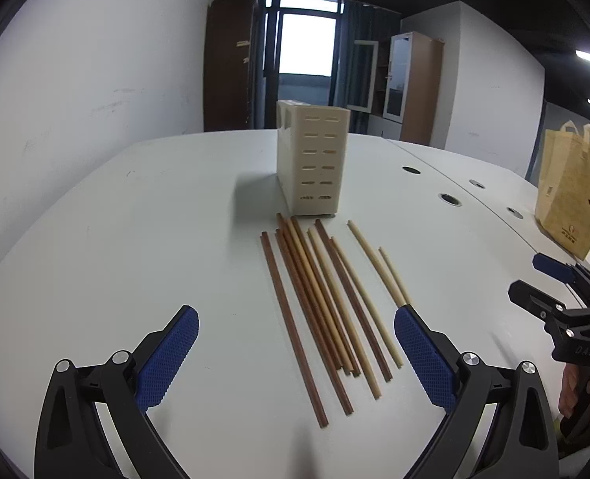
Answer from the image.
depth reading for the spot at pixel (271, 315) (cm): 21.6
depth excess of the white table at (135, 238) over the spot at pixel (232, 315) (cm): 7.9
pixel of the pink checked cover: No pink checked cover visible
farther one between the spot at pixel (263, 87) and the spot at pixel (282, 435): spot at pixel (263, 87)
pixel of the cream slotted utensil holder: (312, 159)
